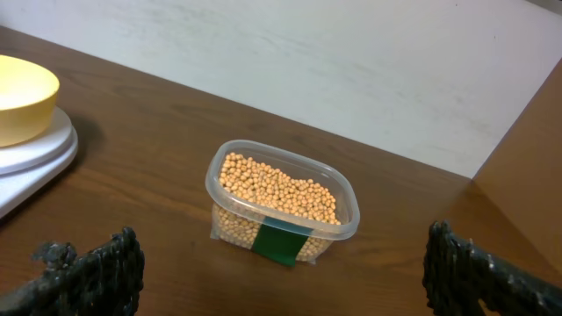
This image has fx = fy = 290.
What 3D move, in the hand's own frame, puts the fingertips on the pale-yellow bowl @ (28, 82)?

left: 0.264 m, up: 0.019 m and forward: 0.229 m

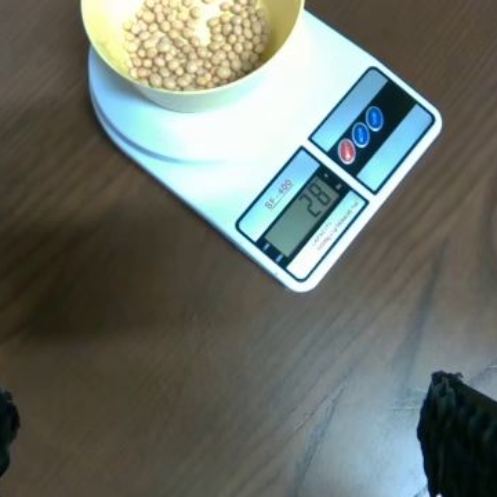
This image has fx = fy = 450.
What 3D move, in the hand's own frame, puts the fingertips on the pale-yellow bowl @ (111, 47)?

left: 0.061 m, up: 0.063 m and forward: 0.206 m

